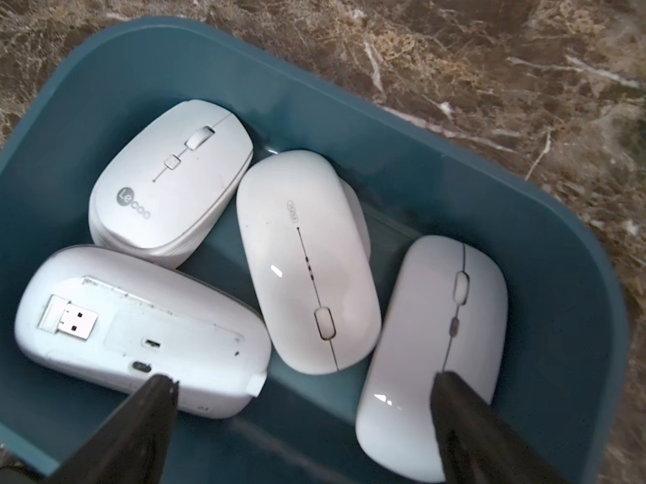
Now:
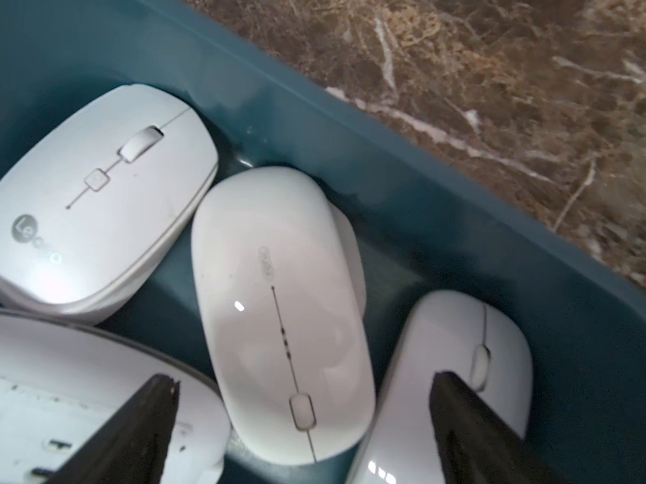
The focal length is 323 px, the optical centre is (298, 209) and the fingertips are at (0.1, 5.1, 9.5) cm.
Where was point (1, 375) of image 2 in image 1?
[118, 286]
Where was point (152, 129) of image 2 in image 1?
[207, 128]
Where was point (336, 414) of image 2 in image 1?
[352, 328]
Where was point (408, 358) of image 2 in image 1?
[404, 287]
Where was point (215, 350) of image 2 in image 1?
[257, 279]
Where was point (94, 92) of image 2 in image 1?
[164, 107]
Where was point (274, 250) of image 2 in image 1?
[298, 202]
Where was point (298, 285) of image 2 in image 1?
[317, 227]
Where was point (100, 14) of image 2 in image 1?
[178, 51]
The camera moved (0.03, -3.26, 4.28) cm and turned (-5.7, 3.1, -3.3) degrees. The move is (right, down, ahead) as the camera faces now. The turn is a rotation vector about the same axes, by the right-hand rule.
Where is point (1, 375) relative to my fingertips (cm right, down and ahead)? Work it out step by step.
Same point in image 1: (118, 286)
Lens distortion: small
Corrected for the turn = (118, 286) rotated by (5.7, -3.1, 3.3) degrees = (94, 244)
Parallax in y = 244 - 375 = -131 px
Pixels from centre = 244 - 209 = 35 px
Depth = (focal length * move down - pixels from centre * move ahead) / parallax = (323 * (-3.26) - 35 * 4.28) / (-131) = (-1052.98 - 149.8) / (-131) = -1202.78 / (-131) = 9.2 cm
Right of the camera: about -8.5 cm
Down from the camera: about 4.4 cm
From the fingertips = (right, down, depth) - fingertips = (-8.5, 4.4, 9.2) - (0.1, 5.1, 9.5) = (-8.6, -0.7, -0.3) cm
Would closing now pinch that exact spot? no
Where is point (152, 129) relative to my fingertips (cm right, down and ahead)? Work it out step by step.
Same point in image 1: (207, 128)
Lens distortion: small
Corrected for the turn = (207, 128) rotated by (5.7, -3.1, 3.3) degrees = (191, 85)
Parallax in y = 85 - 129 = -44 px
Pixels from centre = 85 - 209 = -124 px
Depth = (focal length * move down - pixels from centre * move ahead) / parallax = (323 * (-3.26) - (-124) * 4.28) / (-44) = (-1052.98 - (-530.72)) / (-44) = -522.26 / (-44) = 11.9 cm
Right of the camera: about -5.3 cm
Down from the camera: about -2.7 cm
From the fingertips = (right, down, depth) - fingertips = (-5.3, -2.7, 11.9) - (0.1, 5.1, 9.5) = (-5.4, -7.8, 2.4) cm
Would closing now pinch that exact spot? no
